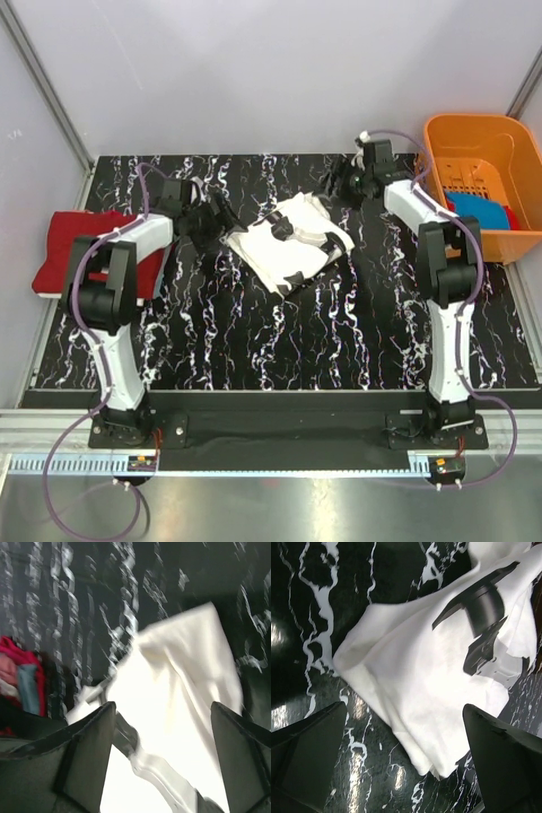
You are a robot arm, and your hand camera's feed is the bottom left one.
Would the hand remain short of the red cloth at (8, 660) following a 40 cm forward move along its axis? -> Nope
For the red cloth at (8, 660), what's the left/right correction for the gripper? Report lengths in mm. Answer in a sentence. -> Centering the tool tip on the red cloth at (8, 660) calls for a sideways translation of 314 mm left.
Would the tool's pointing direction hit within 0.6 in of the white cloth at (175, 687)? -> Nope
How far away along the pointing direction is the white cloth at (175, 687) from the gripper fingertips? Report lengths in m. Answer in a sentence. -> Ignoring sideways offset, the white cloth at (175, 687) is ahead of the fingertips along the gripper's axis by 0.043 m.
